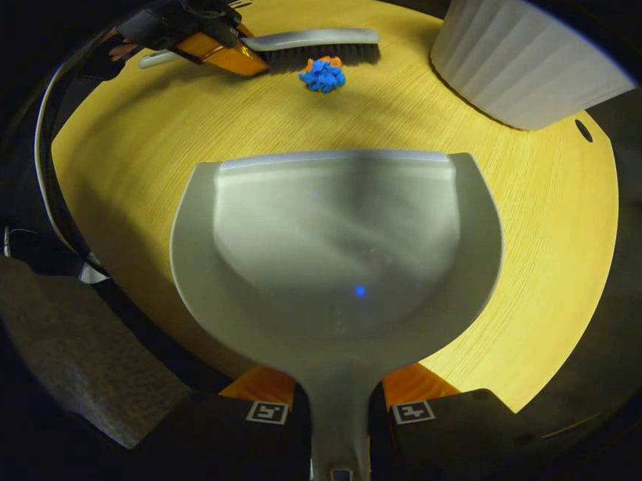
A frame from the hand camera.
Input: I want to know how far the grey dustpan at (337, 250) is from the camera. [inches]
Output: 6.5
Input: What is the depth value of pixel (501, 140)? [inches]
Output: 7.2
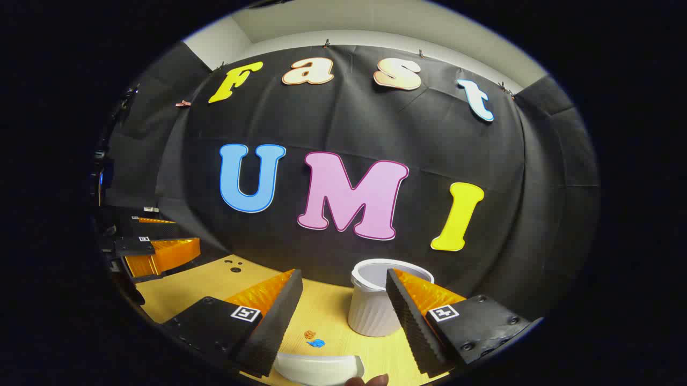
Input: I want to know how far pixel (422, 189) is from the camera. [inches]
Output: 22.2
Input: What is the depth value of the ribbed white bin at (370, 308)? [inches]
Output: 12.9
